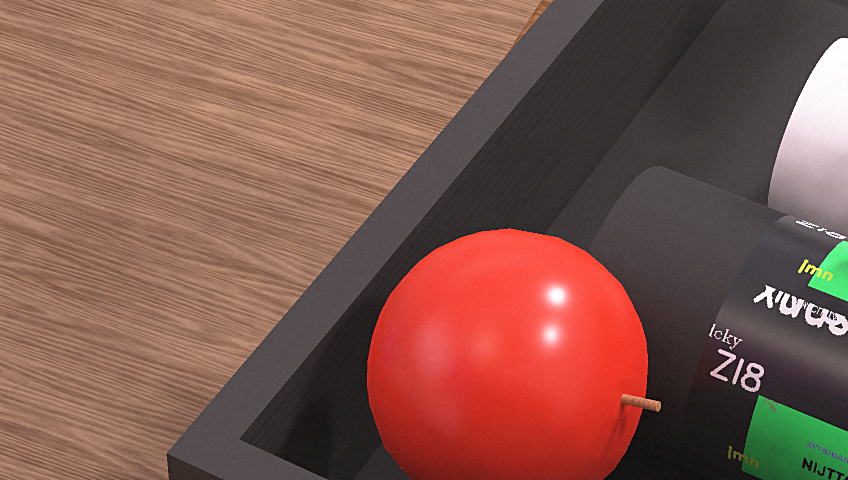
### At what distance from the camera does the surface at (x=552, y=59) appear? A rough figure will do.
75 centimeters.

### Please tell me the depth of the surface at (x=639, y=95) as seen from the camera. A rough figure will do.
84 centimeters.

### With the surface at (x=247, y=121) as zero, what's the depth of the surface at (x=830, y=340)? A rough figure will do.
-124 centimeters.

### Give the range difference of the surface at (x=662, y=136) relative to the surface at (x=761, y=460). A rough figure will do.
15 centimeters.

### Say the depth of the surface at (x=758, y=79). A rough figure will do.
86 centimeters.

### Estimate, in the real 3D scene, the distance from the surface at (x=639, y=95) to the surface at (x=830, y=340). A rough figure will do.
18 centimeters.

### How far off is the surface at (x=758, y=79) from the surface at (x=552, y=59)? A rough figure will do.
13 centimeters.

